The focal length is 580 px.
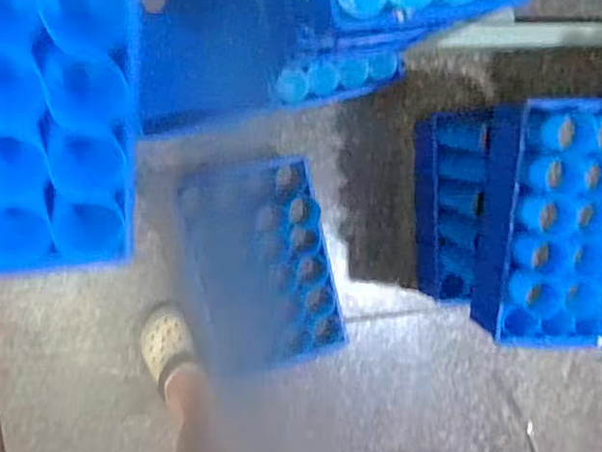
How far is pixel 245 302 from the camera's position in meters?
1.18

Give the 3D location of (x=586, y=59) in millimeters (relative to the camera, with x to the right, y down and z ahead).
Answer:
(642, -380, 1368)

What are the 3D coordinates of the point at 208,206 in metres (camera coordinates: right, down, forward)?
(-0.187, -0.040, 1.149)

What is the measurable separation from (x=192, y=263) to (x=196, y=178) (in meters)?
0.17

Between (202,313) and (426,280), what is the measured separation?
0.48 meters

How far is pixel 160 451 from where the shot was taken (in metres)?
1.21

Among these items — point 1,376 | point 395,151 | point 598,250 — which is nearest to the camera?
point 598,250

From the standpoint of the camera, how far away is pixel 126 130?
475 mm

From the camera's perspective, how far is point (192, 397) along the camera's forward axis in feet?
3.95

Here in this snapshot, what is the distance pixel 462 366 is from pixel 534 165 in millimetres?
607

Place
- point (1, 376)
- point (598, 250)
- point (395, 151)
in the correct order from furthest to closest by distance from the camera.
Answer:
point (395, 151)
point (1, 376)
point (598, 250)

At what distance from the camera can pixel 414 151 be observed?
4.190ft

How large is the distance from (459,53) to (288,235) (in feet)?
1.92

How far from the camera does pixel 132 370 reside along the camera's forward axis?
1.17 m

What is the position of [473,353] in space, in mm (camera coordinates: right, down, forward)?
(387, 287, 1367)

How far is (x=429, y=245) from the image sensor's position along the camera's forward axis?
1250 millimetres

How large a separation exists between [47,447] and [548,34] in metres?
1.28

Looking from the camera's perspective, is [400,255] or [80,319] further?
[400,255]

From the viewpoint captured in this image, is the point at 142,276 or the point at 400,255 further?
the point at 400,255

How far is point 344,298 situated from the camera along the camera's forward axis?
1.27m

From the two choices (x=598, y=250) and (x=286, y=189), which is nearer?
(x=598, y=250)

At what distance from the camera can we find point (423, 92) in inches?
50.32

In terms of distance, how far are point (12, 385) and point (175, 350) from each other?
323 millimetres
